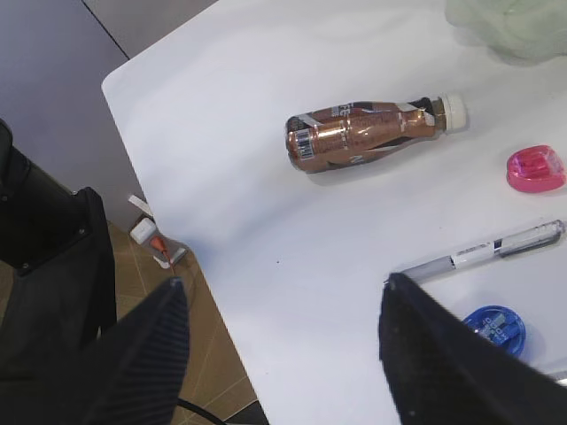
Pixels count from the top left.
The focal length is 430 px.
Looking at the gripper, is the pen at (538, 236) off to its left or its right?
right

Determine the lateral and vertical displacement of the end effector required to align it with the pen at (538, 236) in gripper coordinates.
19.6 centimetres right; 9.1 centimetres down

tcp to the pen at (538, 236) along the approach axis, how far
18.1 centimetres

